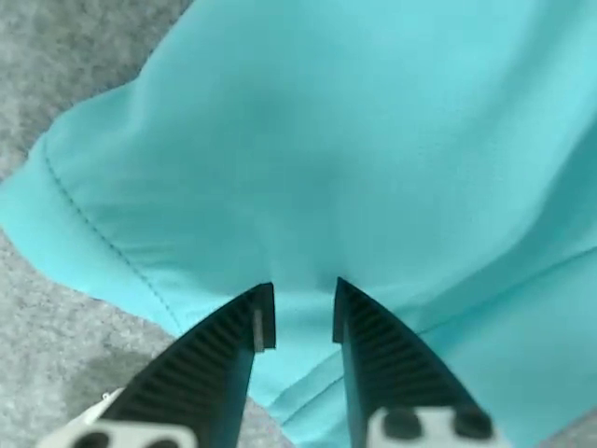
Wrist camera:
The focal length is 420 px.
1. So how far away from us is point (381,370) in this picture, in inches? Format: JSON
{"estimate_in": 3.6}
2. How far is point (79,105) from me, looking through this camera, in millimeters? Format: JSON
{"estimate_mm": 128}
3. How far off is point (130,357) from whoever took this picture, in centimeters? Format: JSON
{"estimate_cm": 16.8}
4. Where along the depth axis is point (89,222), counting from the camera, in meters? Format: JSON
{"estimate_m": 0.134}
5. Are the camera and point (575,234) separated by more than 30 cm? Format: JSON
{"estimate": false}
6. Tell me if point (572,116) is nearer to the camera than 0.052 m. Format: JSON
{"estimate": false}
